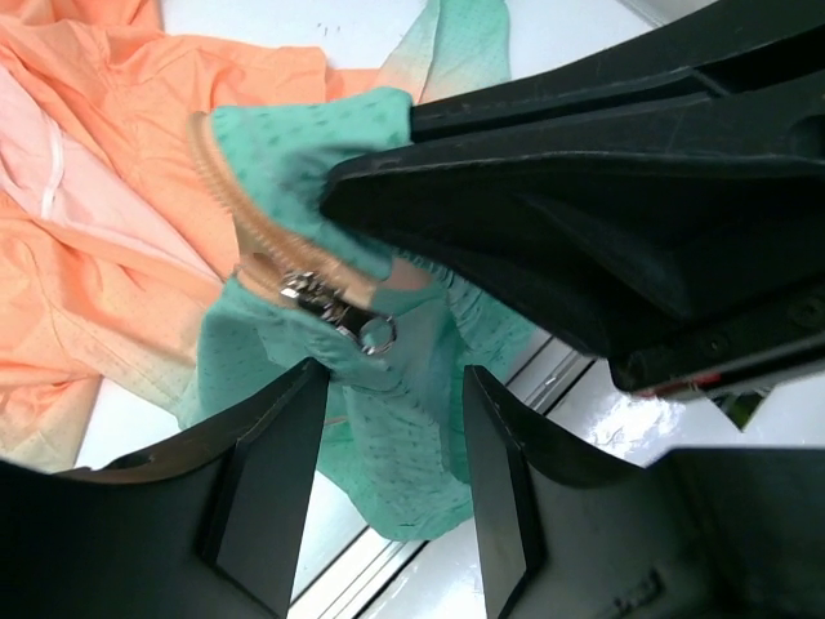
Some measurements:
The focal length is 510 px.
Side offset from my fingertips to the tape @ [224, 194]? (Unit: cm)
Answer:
Left: 3.0 cm
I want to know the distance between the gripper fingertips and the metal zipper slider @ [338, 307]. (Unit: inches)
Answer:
Approximately 1.7 in
